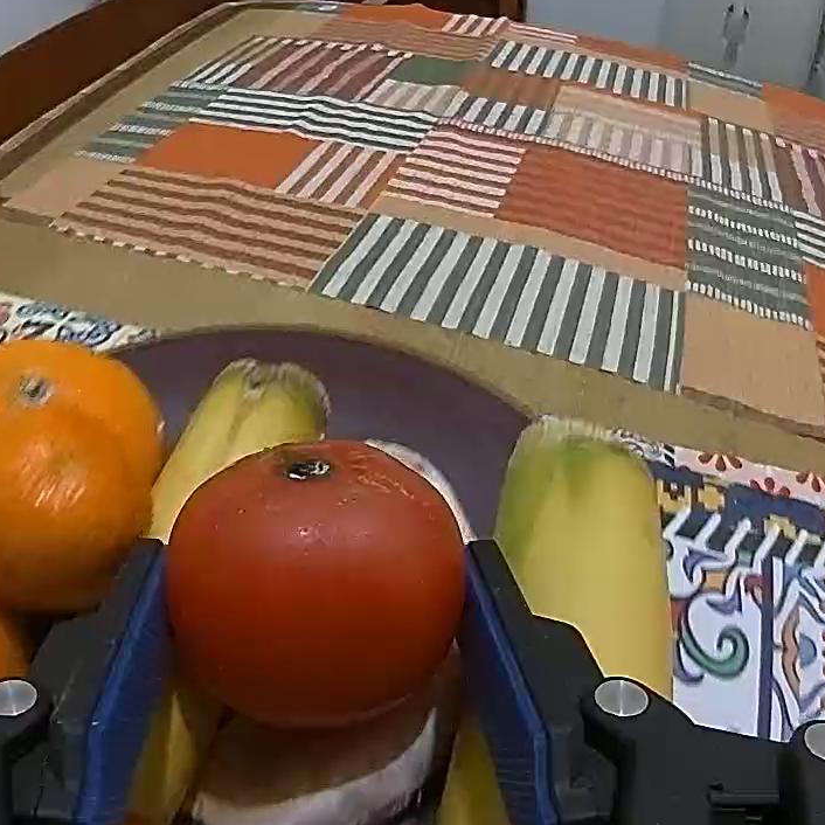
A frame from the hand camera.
Query: If I poke the left side of the orange located at <40, 441>, as seen in the image, does it move closer to the red tomato located at <319, 562>?
A. no
B. yes
Result: B
Query: To start with the leftmost of the two items in the image, which should the arm pick up, the red tomato located at <319, 562> or the orange located at <40, 441>?
A. the orange
B. the red tomato
Result: A
